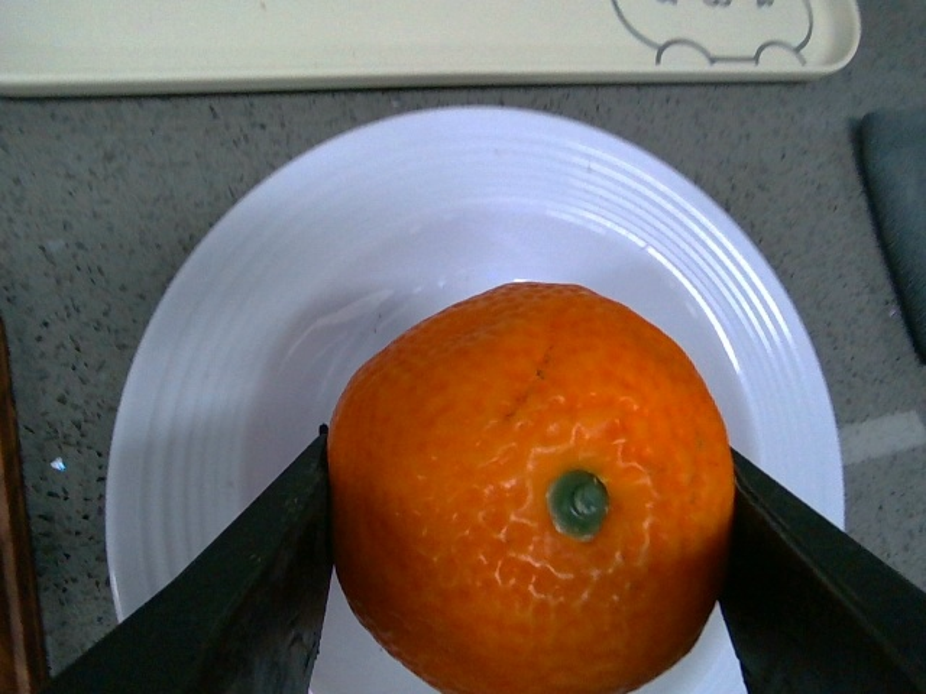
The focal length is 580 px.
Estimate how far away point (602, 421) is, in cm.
7.5
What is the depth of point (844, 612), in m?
0.066
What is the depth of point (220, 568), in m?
0.068
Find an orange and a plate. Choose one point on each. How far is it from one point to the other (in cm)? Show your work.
Orange: pixel (528, 490), depth: about 7.3 cm
Plate: pixel (418, 247), depth: about 17.3 cm
Offset in the image plane: about 5.4 cm
Depth offset = 17.3 - 7.3 = 10.0 cm
Distance = sqrt(offset in the image plane^2 + depth offset^2) = sqrt(5.4^2 + 10.0^2) = 11.4 cm
